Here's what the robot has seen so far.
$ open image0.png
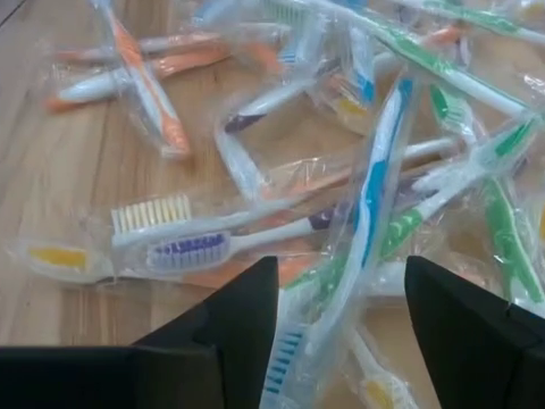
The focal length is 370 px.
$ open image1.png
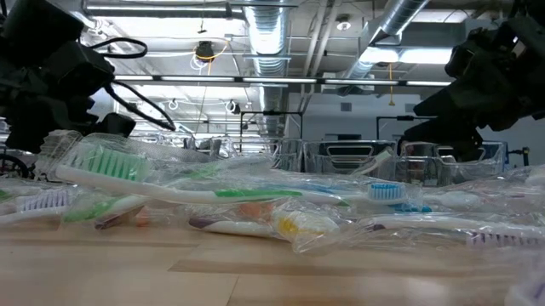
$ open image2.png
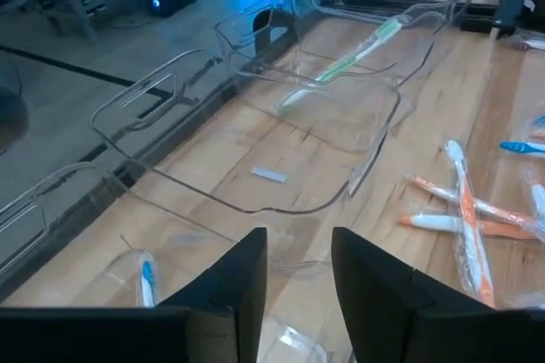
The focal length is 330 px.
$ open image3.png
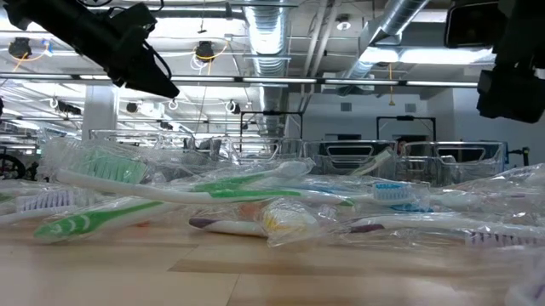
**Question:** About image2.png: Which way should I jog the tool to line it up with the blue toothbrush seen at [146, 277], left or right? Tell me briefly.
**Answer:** left

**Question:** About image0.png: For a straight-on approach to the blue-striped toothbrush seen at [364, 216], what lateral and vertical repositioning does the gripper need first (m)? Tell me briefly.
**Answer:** About 0.009 m right and 0.004 m up.

